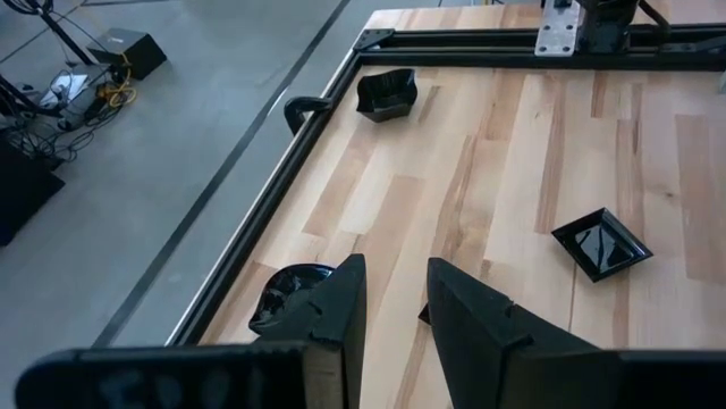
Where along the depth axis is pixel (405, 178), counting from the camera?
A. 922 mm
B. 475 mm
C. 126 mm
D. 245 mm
B
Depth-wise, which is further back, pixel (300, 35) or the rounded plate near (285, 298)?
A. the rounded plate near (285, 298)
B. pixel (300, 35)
B
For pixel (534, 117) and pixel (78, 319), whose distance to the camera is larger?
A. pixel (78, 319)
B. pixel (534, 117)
A
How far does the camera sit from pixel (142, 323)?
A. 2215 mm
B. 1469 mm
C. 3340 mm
B
